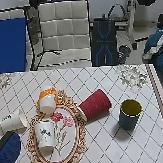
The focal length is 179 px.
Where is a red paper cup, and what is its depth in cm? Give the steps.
Pixel: (95, 107)
Edges: (82, 117), (107, 96)
Size in the image = √((107 − 82)² + (117 − 96)²) = 33 px
Actual size ≈ 12.0 cm
Distance from the camera = focal length × actual size / size in the image = 179 × 12.0 / 33 = 65.1 cm
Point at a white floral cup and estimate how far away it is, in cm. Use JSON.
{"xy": [44, 134], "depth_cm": 56.9}
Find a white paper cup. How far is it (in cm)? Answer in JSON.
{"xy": [13, 120], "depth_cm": 60.6}
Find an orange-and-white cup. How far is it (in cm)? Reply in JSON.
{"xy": [47, 101], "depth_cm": 66.8}
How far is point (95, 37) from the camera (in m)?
2.12
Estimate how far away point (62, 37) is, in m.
1.47
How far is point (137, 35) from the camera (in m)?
2.52
